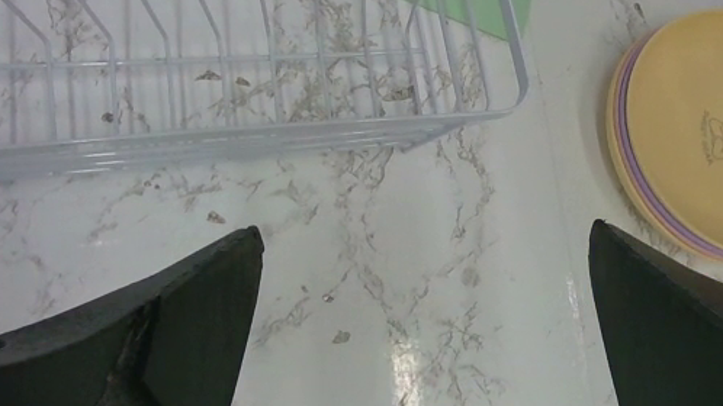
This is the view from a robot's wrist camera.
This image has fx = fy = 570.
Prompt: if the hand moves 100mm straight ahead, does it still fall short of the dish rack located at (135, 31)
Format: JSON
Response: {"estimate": true}

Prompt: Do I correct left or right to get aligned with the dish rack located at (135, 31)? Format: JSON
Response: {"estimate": "left"}

